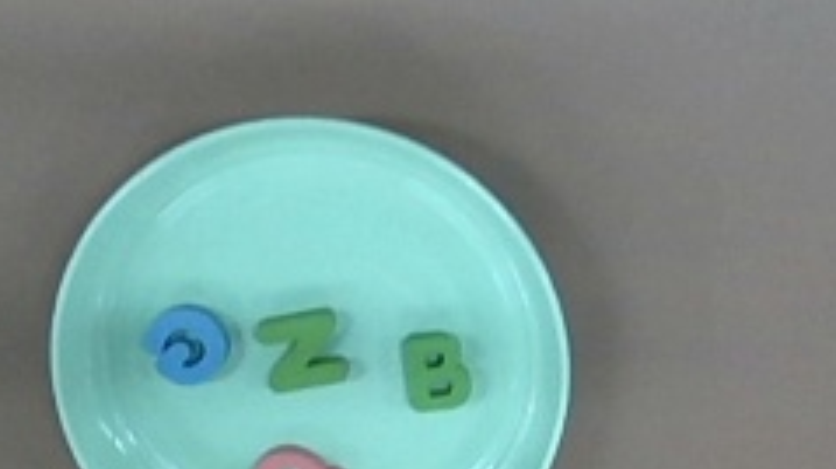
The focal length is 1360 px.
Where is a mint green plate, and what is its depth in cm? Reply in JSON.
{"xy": [260, 222], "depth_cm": 52.2}
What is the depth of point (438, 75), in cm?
51.0
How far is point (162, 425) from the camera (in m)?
0.55
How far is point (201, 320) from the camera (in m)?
0.53
